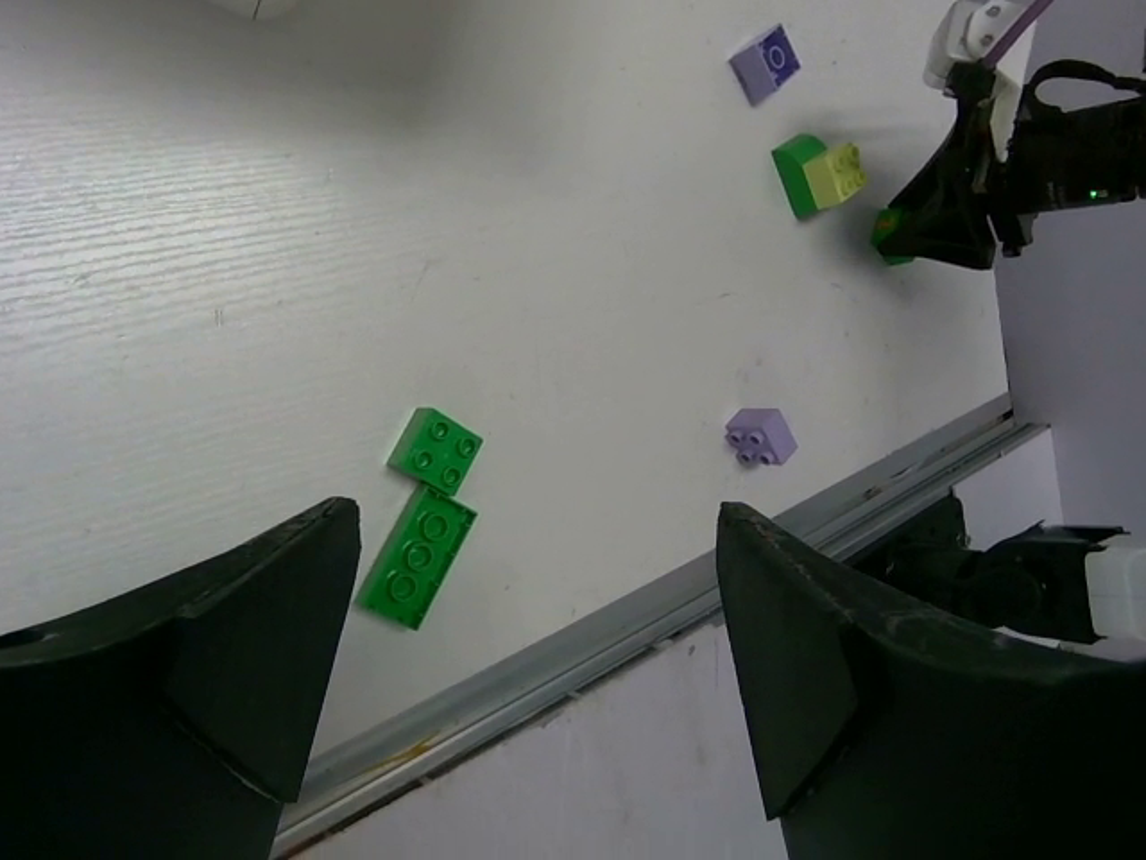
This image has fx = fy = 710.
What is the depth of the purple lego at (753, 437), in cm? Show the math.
Actual size ≈ 4.2 cm
Edge pixels: (726, 437), (794, 437)
Size in the image = 794 − 726 = 68 px
Distance = focal length × actual size / size in the image = 710 × 4.2 / 68 = 43.9 cm
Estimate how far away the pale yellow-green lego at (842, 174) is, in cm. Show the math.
Actual size ≈ 3.5 cm
Edge pixels: (810, 185), (860, 168)
Size in the image = √((860 − 810)² + (185 − 168)²) = 53 px
Distance = focal length × actual size / size in the image = 710 × 3.5 / 53 = 46.9 cm
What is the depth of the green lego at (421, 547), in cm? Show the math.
Actual size ≈ 6.4 cm
Edge pixels: (385, 617), (448, 496)
Size in the image = √((448 − 385)² + (617 − 496)²) = 136 px
Distance = focal length × actual size / size in the image = 710 × 6.4 / 136 = 33.4 cm
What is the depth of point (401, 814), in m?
0.341
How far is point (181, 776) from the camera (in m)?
0.081
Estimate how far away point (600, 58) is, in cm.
39.7
